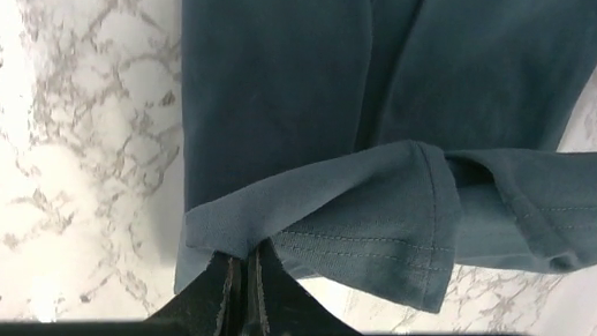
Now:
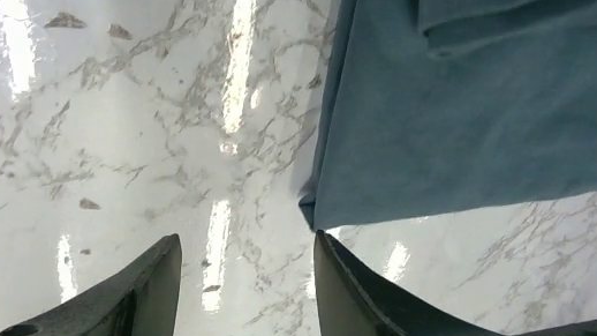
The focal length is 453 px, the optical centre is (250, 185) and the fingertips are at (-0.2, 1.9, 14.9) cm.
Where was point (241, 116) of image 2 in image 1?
[93, 133]
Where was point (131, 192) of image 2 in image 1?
out of view
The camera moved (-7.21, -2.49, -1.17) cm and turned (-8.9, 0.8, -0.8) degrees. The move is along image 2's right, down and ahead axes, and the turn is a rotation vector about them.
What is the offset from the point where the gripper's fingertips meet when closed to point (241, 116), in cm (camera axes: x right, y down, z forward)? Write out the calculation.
Match in image 1: (93, 133)
Lens distortion: small
Corrected for the turn = (93, 133) rotated by (8.9, -0.8, 0.8) degrees = (82, 57)
Disparity in x = 82 − 241 = -159 px
Pixels from centre = 82 − 250 = -168 px
Depth = (focal length × move right − pixels from centre × move ahead) / disparity = (453 × (-7.21) − (-168) × (-1.17)) / (-159) = (-3266.13 − 196.56) / (-159) = -3462.69 / (-159) = 21.8 cm
Right of the camera = (x − centre x) × depth / focal length = (241 − 250) × 21.8 / 453 = -0.4 cm
Down from the camera = (y − centre y) × depth / focal length = (116 − 185) × 21.8 / 453 = -3.3 cm
From the fingertips = (right, down, depth) − fingertips = (-0.4, -3.3, 21.8) − (-0.2, 1.9, 14.9) = (-0.2, -5.2, 6.9) cm
If I closed now, would that point be between the fingertips? no
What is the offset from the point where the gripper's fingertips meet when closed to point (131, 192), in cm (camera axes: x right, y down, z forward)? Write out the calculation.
Match in image 1: out of view, so can't triangulate
Estimated depth ≈ 22.9 cm
Right of the camera = (x − centre x) × depth / focal length = (131 − 250) × 22.9 / 453 = -6.0 cm
Down from the camera = (y − centre y) × depth / focal length = (192 − 185) × 22.9 / 453 = 0.4 cm
From the fingertips = (right, down, depth) − fingertips = (-6.0, 0.4, 22.9) − (-0.2, 1.9, 14.9) = (-5.8, -1.5, 8.0) cm
If I closed now, would that point be between the fingertips? no
